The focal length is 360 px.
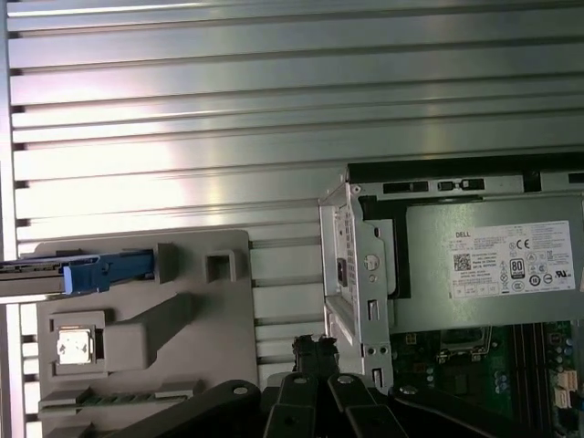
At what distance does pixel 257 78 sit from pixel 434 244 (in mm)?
261

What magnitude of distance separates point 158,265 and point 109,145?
0.478ft

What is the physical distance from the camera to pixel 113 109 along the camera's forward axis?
375 millimetres

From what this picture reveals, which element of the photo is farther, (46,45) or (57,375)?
(46,45)

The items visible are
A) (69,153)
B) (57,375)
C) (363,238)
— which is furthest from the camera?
(69,153)

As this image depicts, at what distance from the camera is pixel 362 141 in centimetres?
37.9

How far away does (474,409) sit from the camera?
0.317 feet

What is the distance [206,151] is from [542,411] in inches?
16.85

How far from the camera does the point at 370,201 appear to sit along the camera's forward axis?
8.18 inches

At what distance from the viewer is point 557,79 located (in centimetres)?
38.5

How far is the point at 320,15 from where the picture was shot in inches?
15.06

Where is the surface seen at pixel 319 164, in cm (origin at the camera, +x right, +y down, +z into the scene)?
(2.9, -6.1, 37.7)

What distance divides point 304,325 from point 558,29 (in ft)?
1.376

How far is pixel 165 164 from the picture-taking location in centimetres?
37.4

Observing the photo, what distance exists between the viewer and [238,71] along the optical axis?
1.243 feet

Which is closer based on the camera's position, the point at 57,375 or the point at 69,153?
the point at 57,375

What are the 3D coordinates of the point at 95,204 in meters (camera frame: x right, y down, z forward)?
(-0.204, -0.019, 0.372)

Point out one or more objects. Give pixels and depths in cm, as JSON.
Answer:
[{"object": "disk", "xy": [83, 272], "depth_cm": 21.5}]
